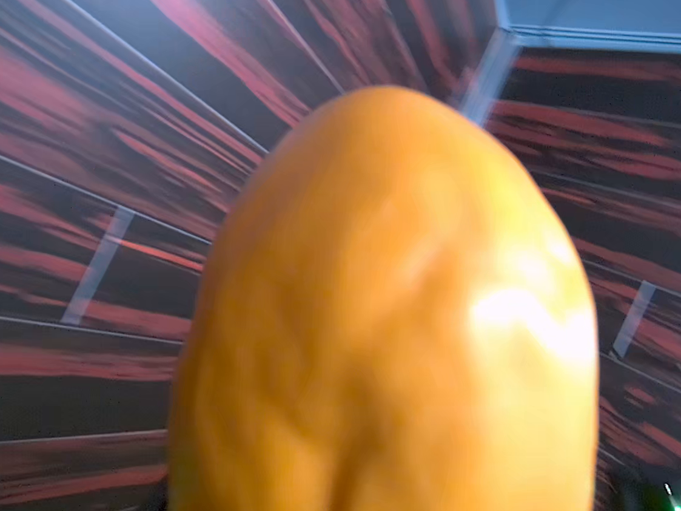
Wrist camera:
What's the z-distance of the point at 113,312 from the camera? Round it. Depth: 0.38 meters.
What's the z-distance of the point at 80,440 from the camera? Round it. Depth: 0.40 meters.
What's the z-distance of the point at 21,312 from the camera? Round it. Depth: 0.32 meters.
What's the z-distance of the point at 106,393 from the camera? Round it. Depth: 0.41 meters.
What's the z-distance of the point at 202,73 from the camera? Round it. Depth: 0.36 meters.
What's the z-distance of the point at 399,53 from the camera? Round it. Depth: 0.57 meters.
